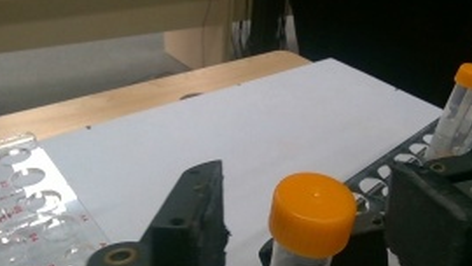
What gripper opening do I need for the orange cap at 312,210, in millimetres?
Roughly 20 mm

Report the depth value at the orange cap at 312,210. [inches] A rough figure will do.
Roughly 4 in

